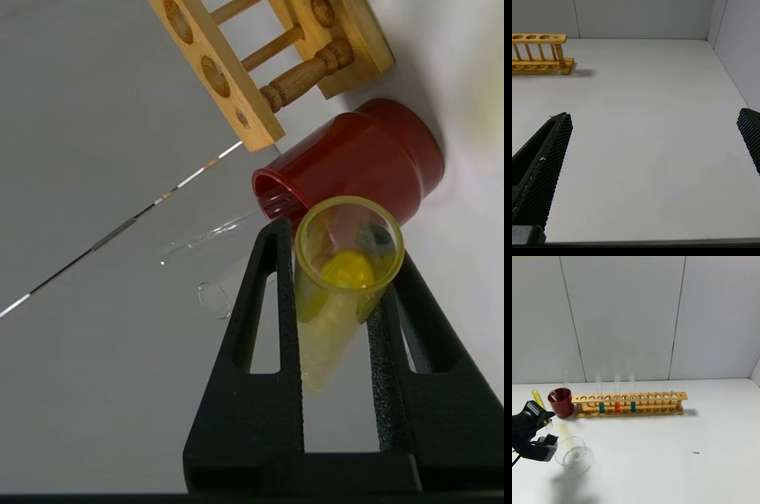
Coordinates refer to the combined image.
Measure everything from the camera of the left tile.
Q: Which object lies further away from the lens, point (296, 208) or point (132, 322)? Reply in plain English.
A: Looking at point (296, 208) and point (132, 322), the one further back is point (132, 322).
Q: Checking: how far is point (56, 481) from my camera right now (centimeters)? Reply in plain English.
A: The distance from the camera to point (56, 481) comes out to 42.8 cm.
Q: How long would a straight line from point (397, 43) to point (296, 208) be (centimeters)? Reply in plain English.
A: Going straight from point (397, 43) to point (296, 208) covers 11.0 cm.
